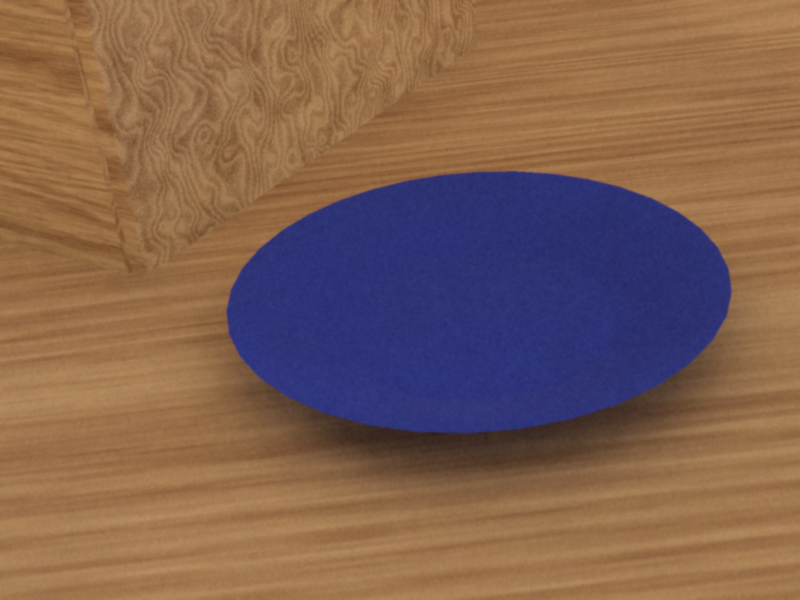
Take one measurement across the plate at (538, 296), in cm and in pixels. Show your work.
Physical size ≈ 19.3 cm
Edge pixels: (228, 321), (729, 281)
Size in the image = √((729 − 228)² + (321 − 281)²) = 503 px
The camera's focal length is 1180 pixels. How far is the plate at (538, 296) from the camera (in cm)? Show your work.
Distance = focal length × physical size ÷ size in the image = 1180 × 19.3 ÷ 503 = 45.3 cm
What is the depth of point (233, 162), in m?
0.582
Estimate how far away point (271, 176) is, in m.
0.610
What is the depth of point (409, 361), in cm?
45.8
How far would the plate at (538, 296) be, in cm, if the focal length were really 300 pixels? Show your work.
Distance = focal length × physical size ÷ size in the image = 300 × 19.3 ÷ 503 = 11.5 cm
